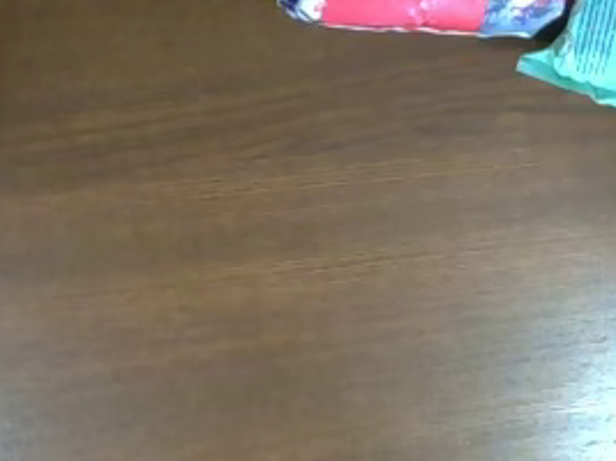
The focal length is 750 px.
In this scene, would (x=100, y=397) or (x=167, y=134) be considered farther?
(x=100, y=397)

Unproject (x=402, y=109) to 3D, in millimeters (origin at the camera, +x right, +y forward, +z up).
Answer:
(50, 386, 63)

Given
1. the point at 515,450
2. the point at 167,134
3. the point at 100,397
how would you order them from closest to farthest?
the point at 167,134 → the point at 100,397 → the point at 515,450

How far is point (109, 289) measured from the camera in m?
0.396

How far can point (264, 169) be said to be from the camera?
388mm

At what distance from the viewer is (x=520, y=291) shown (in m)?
0.413

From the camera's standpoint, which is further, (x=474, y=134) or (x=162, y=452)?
(x=162, y=452)

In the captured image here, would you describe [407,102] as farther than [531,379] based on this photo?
No

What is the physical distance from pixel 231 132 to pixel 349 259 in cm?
9.1

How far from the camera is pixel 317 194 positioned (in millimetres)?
393

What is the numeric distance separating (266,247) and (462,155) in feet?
0.376

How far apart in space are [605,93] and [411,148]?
102 mm

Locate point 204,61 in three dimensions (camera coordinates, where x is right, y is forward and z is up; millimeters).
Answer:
(-51, 374, 85)

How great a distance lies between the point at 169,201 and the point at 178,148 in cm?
2.8

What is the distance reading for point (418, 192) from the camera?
397 mm

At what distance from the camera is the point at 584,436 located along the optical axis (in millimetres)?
437

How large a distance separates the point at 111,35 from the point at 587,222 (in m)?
0.269

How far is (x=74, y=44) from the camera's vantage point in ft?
1.208

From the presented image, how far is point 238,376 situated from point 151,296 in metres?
0.065

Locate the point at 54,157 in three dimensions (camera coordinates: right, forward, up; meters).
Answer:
(-0.126, 0.379, 0.037)

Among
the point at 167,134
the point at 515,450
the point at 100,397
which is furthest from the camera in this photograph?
the point at 515,450

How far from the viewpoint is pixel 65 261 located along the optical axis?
15.41 inches

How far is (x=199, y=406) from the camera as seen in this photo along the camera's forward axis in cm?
41.4
